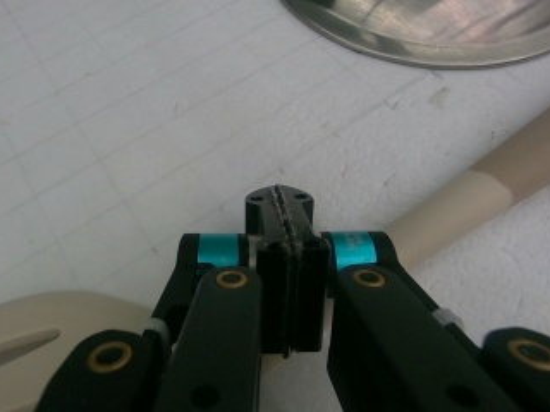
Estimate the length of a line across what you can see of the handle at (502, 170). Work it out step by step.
True size ≈ 1.6 cm
Edges: (490, 153), (523, 199)
Size in pixels = sqrt((523 - 490)^2 + (199 - 153)^2) = 57 px
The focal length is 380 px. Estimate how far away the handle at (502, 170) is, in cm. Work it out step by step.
Depth = focal length * true size / size in pixels = 380 * 1.6 / 57 = 10.7 cm
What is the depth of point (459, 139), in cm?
12.4
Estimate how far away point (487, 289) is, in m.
0.101
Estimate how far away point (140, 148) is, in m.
0.128
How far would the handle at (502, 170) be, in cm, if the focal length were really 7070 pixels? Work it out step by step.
Depth = focal length * true size / size in pixels = 7070 * 1.6 / 57 = 198.5 cm
